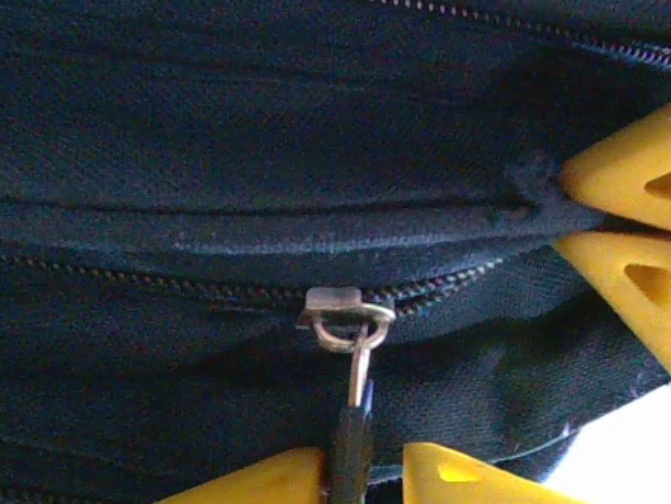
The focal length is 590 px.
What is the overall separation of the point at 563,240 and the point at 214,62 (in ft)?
0.18

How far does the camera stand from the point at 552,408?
98 millimetres

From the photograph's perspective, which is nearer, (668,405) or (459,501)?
(459,501)

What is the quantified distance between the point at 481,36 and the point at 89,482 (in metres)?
0.09

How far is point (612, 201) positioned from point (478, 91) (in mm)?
26

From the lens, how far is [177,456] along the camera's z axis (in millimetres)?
82

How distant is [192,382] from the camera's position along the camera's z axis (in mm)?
84

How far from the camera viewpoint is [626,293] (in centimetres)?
7.7

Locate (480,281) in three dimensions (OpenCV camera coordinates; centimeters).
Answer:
(2.2, 0.5, 9.0)

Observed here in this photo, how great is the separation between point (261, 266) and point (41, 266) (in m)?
0.03

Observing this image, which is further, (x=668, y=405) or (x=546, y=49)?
(x=668, y=405)

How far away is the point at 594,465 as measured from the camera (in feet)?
0.73

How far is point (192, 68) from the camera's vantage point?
7.9 centimetres

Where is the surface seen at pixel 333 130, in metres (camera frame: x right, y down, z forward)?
(0.000, -0.016, 0.079)

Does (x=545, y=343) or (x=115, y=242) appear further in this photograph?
(x=545, y=343)

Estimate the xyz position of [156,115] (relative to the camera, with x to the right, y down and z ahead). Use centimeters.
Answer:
(-2.3, -1.7, 7.5)

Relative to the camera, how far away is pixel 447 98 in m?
0.09

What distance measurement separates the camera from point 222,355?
8.3cm

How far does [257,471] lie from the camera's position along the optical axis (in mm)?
81

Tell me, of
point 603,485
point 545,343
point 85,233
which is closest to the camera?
point 85,233

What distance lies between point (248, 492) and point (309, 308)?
2.5 centimetres

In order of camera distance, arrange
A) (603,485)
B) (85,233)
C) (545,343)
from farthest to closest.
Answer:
(603,485)
(545,343)
(85,233)

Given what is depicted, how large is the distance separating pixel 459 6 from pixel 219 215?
0.146ft
